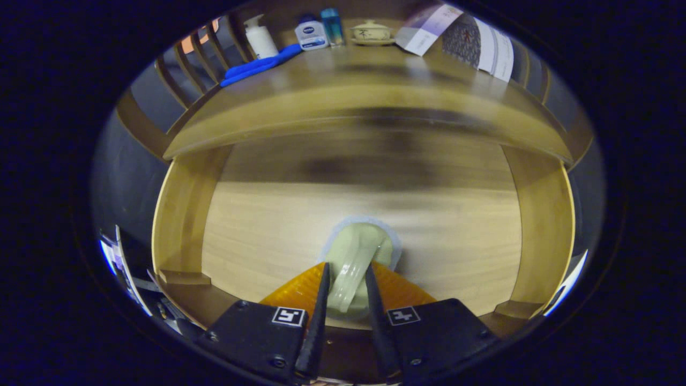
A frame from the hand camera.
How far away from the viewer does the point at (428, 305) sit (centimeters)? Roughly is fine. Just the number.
6
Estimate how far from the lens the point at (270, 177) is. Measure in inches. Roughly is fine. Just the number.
9
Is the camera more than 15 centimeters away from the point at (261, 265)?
Yep
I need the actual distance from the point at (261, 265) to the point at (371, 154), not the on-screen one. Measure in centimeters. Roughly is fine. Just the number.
23
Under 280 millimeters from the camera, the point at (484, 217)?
Yep
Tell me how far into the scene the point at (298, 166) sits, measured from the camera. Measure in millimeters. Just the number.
235
